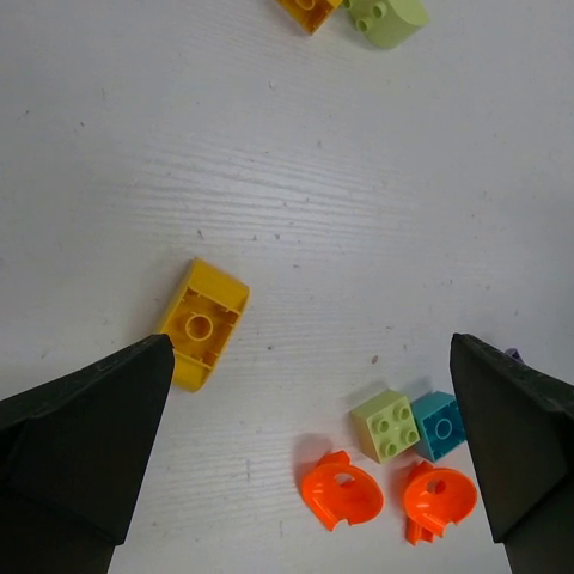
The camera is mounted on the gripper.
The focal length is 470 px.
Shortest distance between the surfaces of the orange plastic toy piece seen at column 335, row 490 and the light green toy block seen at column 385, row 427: 1.1 cm
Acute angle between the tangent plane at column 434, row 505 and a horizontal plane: 8°
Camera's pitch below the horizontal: 68°
